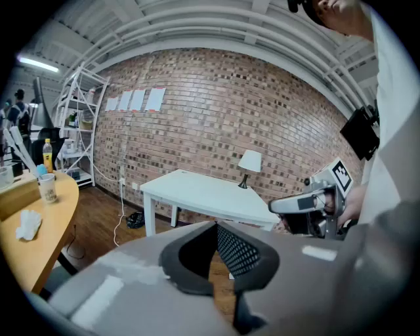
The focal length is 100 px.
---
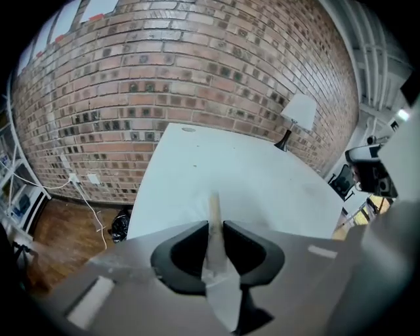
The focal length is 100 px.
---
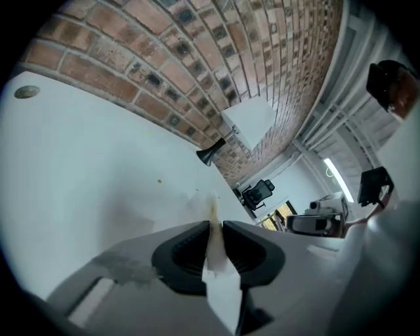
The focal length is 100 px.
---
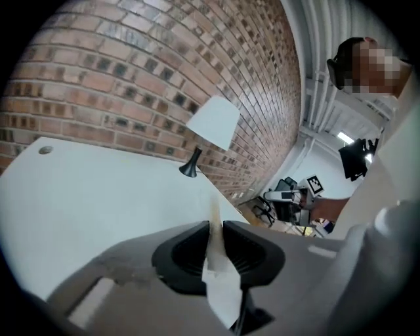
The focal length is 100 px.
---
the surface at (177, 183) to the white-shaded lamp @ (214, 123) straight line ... 10.5 inches
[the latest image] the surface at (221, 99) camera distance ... 12.7 inches
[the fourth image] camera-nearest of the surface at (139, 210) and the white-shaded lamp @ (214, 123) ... The surface at (139, 210)
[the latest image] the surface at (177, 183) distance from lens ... 14.5 inches
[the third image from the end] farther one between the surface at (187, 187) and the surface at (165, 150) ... The surface at (165, 150)
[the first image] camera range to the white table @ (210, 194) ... 25.0 inches
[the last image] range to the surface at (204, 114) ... 13.5 inches
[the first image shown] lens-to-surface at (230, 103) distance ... 36.3 inches
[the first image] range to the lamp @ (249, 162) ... 32.8 inches
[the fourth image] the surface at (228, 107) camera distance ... 13.0 inches
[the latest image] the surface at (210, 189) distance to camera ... 18.2 inches
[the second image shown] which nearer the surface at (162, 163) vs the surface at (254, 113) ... The surface at (162, 163)
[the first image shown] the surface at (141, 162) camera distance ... 42.7 inches
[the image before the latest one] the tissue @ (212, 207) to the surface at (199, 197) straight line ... 4.5 inches
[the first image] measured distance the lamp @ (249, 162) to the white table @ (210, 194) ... 17.7 inches
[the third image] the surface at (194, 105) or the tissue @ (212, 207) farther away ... The surface at (194, 105)
